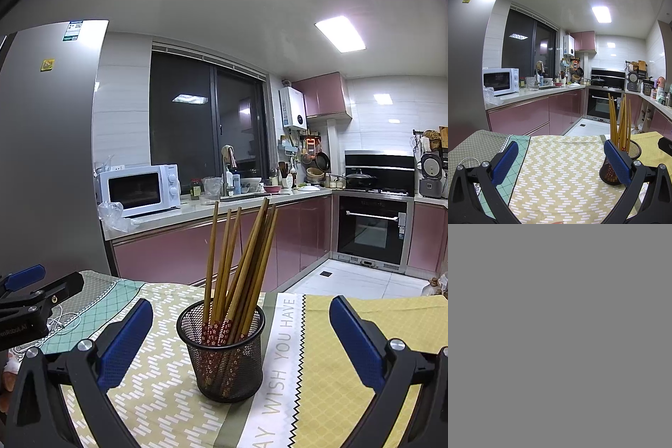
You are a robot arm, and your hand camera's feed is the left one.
Please tell me the depth of the microwave @ 139,190 as seen from the camera.
108 cm.

What is the distance between the camera and the oven @ 372,229?
184 cm.

How far is pixel 75,139 from me, looking through this camera?
60 cm.

What's the range from the camera to pixel 312,170?
264 cm.

distance the oven @ 372,229 and the microwave @ 139,190
211 cm.

I'd like the distance from the camera to pixel 206,169.
191 cm.

